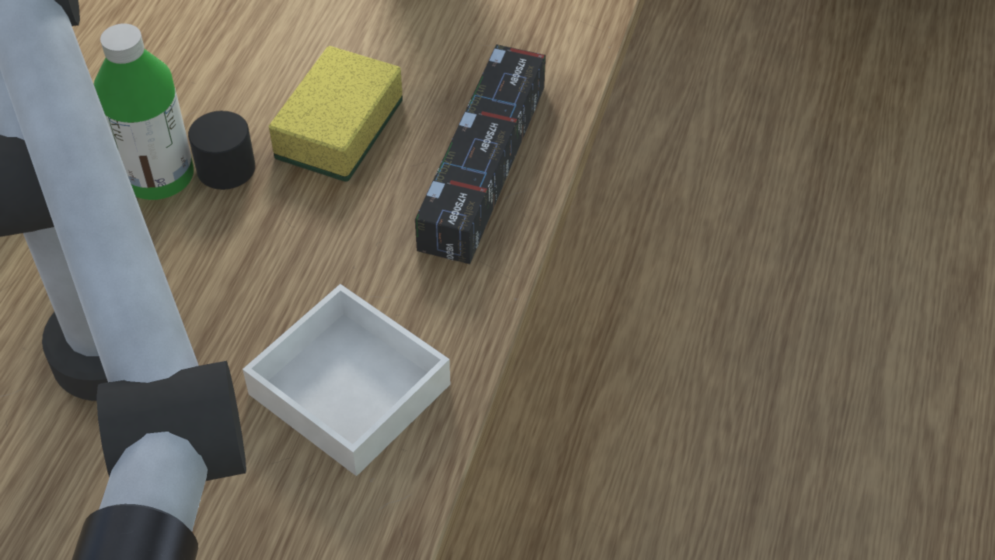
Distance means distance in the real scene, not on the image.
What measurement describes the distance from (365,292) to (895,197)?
4.069 ft

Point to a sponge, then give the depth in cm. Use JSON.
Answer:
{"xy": [336, 113], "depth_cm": 114.5}

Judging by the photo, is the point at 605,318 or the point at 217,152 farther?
the point at 605,318

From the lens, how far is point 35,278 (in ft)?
3.559

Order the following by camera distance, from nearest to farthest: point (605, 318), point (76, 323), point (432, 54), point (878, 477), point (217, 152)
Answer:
1. point (76, 323)
2. point (217, 152)
3. point (432, 54)
4. point (878, 477)
5. point (605, 318)

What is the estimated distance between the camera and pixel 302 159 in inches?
45.27

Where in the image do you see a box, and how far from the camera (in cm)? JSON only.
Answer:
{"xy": [480, 155], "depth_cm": 111.5}

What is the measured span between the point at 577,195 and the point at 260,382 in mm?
1158

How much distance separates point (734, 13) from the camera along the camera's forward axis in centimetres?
235.0

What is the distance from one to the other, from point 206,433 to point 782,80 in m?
1.673

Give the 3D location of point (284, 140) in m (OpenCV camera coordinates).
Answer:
(-0.176, -0.115, 1.140)

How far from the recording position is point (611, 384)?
6.148ft

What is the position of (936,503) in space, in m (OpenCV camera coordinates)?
(0.559, 0.285, 1.763)

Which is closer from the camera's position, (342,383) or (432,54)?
(342,383)

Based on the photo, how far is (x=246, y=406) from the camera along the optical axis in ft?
3.318

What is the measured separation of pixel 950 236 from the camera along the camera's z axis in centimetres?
204.2

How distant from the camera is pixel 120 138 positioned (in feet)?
3.554

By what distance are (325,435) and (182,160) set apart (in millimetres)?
294

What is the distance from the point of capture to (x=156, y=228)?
111.8cm
